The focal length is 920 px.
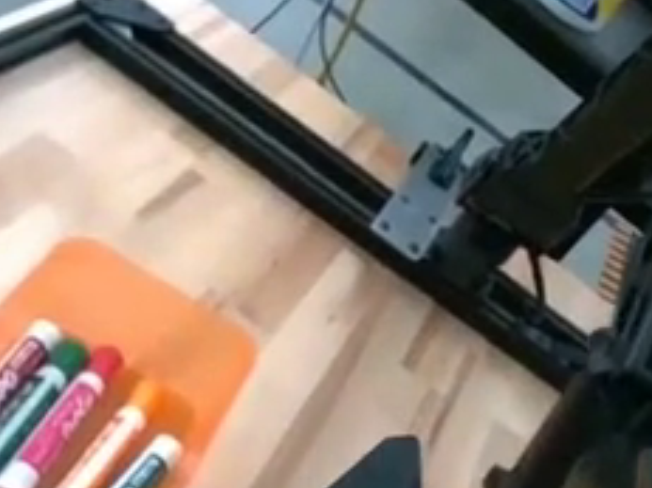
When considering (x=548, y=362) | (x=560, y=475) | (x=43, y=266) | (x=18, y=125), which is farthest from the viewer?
(x=548, y=362)

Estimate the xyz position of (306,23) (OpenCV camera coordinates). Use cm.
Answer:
(-4.8, -67.3, 292.6)

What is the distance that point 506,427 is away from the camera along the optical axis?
27.57 inches

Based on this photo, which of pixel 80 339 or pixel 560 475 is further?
pixel 80 339

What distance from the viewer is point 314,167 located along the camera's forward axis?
0.81 meters

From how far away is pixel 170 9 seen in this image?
2.873 ft

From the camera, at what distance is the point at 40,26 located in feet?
2.49

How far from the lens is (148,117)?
76.1 centimetres

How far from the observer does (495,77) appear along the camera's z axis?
10.829 ft

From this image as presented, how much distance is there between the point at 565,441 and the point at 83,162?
472mm

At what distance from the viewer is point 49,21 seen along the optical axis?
770mm

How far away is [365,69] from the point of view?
2902 mm

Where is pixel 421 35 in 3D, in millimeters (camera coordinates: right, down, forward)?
(346, -725, 3254)

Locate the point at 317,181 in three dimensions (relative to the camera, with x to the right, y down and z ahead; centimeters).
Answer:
(-0.4, -5.1, 78.8)

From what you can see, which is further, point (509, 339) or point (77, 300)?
point (509, 339)

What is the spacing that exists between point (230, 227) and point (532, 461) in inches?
16.86

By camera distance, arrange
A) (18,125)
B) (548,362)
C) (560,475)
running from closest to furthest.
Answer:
(560,475) → (18,125) → (548,362)

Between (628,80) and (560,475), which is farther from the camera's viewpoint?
(628,80)

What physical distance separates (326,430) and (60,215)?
0.744 ft

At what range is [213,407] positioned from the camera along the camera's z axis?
555 millimetres

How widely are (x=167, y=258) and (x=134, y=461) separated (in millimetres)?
183

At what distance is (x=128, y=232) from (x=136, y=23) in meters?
0.24

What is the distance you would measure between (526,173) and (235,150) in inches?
9.70
